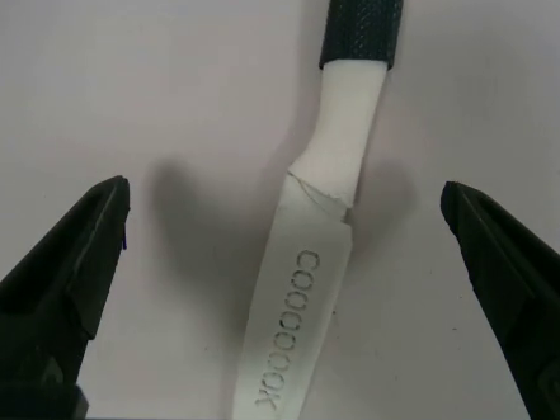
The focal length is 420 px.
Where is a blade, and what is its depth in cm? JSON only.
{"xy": [307, 248], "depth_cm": 15.5}
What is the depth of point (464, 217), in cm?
11.5
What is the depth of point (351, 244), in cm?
15.8
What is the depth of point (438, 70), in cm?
16.6
